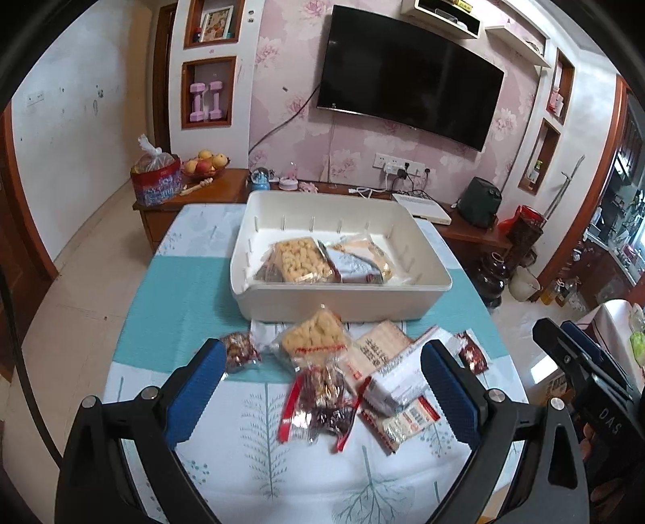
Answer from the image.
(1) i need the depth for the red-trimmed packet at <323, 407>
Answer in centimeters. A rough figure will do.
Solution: I'd say 25 centimeters.
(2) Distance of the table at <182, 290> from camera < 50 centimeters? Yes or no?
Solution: yes
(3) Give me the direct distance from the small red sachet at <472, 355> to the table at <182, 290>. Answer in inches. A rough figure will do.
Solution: I'd say 19 inches.
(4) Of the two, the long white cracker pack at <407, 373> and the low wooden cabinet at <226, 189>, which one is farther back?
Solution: It would be the low wooden cabinet.
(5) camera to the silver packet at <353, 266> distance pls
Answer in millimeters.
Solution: I'd estimate 343 millimeters.
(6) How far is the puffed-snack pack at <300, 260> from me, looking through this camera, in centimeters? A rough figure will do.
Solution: The depth is 33 centimeters.
